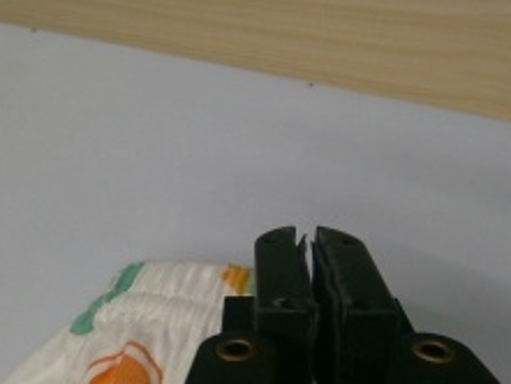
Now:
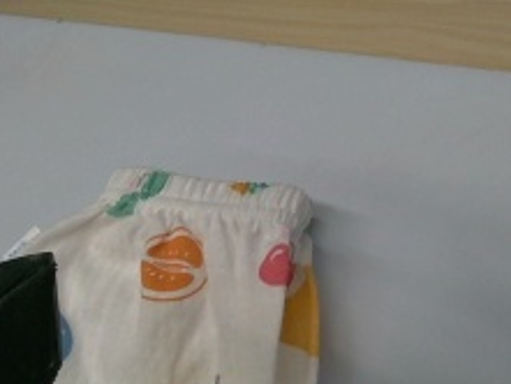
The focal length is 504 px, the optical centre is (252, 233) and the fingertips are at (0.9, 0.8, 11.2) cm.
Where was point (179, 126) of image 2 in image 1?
[201, 204]
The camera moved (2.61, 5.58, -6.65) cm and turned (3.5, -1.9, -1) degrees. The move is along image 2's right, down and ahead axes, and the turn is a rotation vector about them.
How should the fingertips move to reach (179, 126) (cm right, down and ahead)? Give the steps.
In image 1: (201, 204)
Lens distortion: small
With the camera's turn undone = (201, 204) rotated by (-3.5, 1.9, 1) degrees = (218, 234)
Disparity in y = 234 - 126 = 108 px
Pixels from centre = 234 - 233 = 1 px
Depth = (focal length * move down - pixels from centre * move ahead) / disparity = (504 * 5.58 - 1 * (-6.65)) / 108 = (2812.32 - (-6.65)) / 108 = 2818.97 / 108 = 26.1 cm
Right of the camera = (x - centre x) * depth / focal length = (179 - 252) * 26.1 / 504 = -3.8 cm
Down from the camera = (y - centre y) * depth / focal length = (126 - 233) * 26.1 / 504 = -5.5 cm
From the fingertips = (right, down, depth) - fingertips = (-3.8, -5.5, 26.1) - (0.9, 0.8, 11.2) = (-4.7, -6.3, 14.9) cm
If I closed now, would that point be between the fingertips? no
